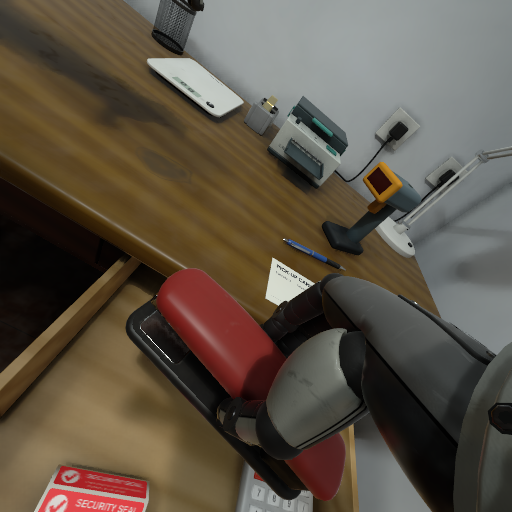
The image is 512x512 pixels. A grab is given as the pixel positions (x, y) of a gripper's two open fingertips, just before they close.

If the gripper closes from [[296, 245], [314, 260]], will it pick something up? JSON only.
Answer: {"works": false, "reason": "finger_hits_object"}

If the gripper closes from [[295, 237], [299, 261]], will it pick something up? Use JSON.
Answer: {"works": true}

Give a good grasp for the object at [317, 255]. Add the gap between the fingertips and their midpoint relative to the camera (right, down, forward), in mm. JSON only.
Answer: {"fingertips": [[317, 250], [319, 269]], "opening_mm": 46, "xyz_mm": [107, 6, 424]}

